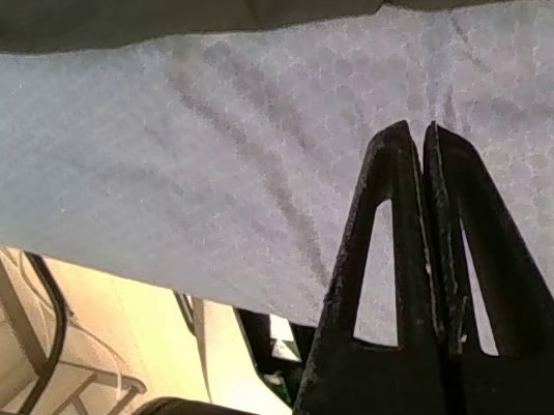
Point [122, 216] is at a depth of 352 mm.
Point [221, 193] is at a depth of 299 mm.
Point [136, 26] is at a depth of 247 mm.
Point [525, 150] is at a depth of 208 mm.
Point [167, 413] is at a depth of 637 mm.
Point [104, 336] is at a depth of 1662 mm.
